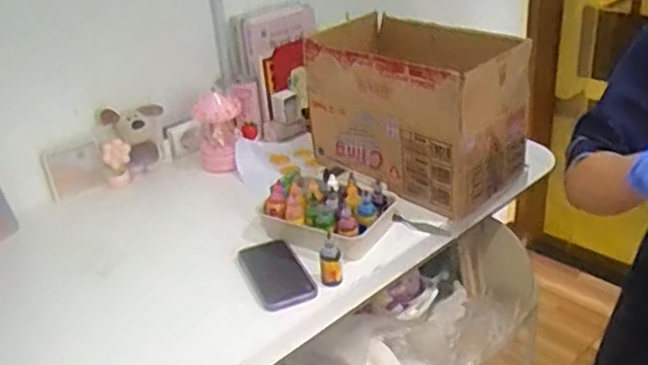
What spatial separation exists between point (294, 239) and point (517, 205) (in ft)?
4.563

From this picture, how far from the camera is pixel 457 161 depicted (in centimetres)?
101.7

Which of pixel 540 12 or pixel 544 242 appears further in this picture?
pixel 544 242

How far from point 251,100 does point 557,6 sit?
1179 mm

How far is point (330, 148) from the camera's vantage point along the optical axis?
1.209m

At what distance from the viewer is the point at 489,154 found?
103.7 centimetres

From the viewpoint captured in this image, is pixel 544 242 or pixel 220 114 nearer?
pixel 220 114

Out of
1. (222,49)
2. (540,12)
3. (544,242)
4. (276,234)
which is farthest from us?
(544,242)

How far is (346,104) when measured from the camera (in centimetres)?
114.5

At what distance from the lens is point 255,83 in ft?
4.231

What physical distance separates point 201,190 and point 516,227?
4.444 ft

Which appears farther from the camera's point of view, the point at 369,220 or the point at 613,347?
the point at 613,347

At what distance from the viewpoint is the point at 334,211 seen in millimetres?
998

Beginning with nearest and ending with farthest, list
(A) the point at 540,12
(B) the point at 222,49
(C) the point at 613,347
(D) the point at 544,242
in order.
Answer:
(C) the point at 613,347
(B) the point at 222,49
(A) the point at 540,12
(D) the point at 544,242

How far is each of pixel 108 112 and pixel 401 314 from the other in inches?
24.82

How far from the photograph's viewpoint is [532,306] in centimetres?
124.0

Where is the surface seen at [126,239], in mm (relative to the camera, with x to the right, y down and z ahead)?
(-309, 89, 1056)

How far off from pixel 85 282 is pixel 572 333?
195.7 cm

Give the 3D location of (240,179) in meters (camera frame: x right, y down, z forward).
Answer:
(-0.151, -0.006, 1.227)

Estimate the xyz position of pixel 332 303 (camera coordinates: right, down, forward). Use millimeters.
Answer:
(12, 167, 938)

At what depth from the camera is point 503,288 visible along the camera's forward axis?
4.074 feet

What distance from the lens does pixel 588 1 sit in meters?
2.653

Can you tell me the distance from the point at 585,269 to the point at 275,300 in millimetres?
1677
